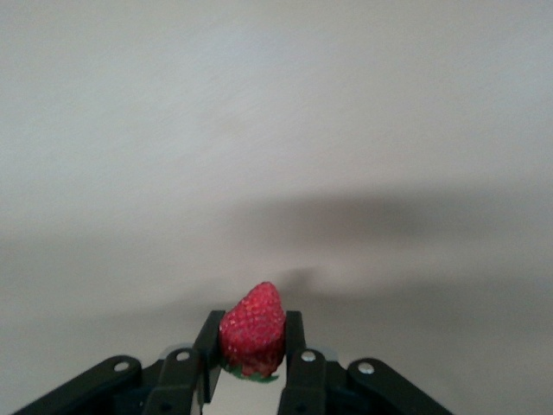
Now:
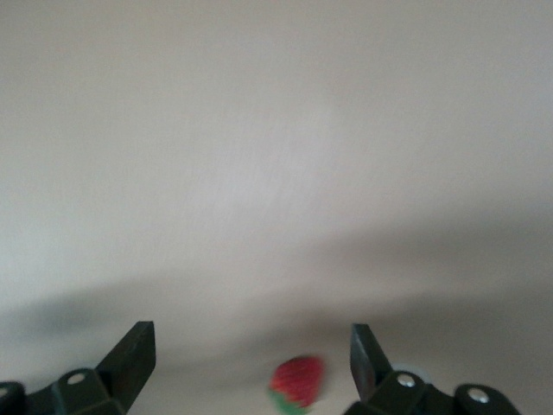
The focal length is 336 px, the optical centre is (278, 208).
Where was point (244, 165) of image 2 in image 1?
[114, 60]
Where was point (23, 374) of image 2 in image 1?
out of view
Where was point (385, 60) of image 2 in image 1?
out of view
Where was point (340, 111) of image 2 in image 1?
[238, 12]
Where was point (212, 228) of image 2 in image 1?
[66, 135]
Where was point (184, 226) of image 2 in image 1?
[29, 127]
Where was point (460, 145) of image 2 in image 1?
[367, 81]
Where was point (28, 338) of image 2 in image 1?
out of view
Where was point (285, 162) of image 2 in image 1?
[164, 66]
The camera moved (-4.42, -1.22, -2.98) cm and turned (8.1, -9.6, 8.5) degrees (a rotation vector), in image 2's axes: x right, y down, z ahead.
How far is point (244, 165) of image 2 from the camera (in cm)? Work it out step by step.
Same point in image 1: (114, 60)
Lens distortion: small
Corrected for the turn = (114, 60) rotated by (-8.1, 9.6, -8.5) degrees = (170, 140)
Disparity in x = 170 − 244 = -74 px
Pixels from centre = 170 − 278 = -108 px
Depth = (focal length × move right − pixels from centre × move ahead) / disparity = (336 × (-4.42) − (-108) × (-2.98)) / (-74) = (-1485.12 − 321.84) / (-74) = -1806.96 / (-74) = 24.4 cm
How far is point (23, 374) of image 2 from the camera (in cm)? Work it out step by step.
Same point in image 1: out of view, so can't triangulate
Depth by eye ≈ 28.6 cm
